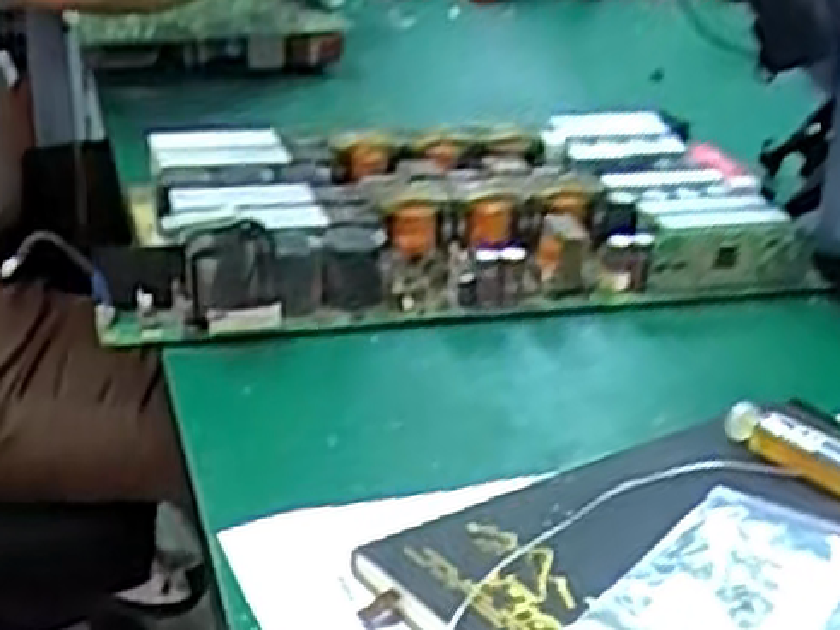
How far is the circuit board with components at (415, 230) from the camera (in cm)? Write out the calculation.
Edge pixels: (97, 257), (779, 207)
Real size ≈ 36.7 cm
Apparent size = sqrt((779 - 97)^2 + (257 - 207)^2) = 684 px
Focal length ≈ 1350 px
Distance = focal length * real size / apparent size = 1350 * 36.7 / 684 = 72.4 cm
